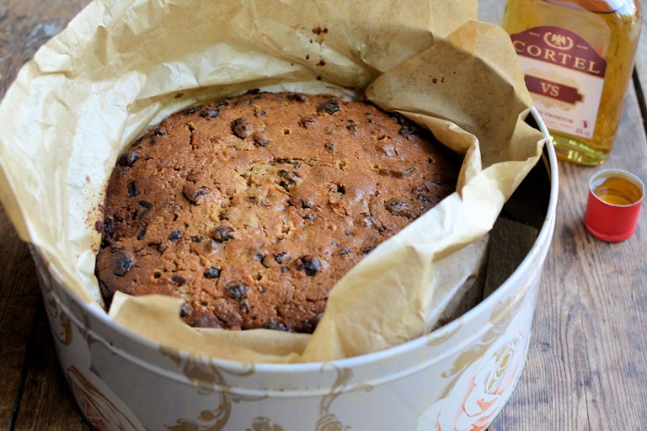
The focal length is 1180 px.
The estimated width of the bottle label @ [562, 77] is 0.051 m.
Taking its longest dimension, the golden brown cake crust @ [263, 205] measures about 0.193 m.
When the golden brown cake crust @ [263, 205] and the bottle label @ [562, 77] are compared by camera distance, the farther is the bottle label.
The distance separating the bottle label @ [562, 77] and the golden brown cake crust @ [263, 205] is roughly 0.237 m.
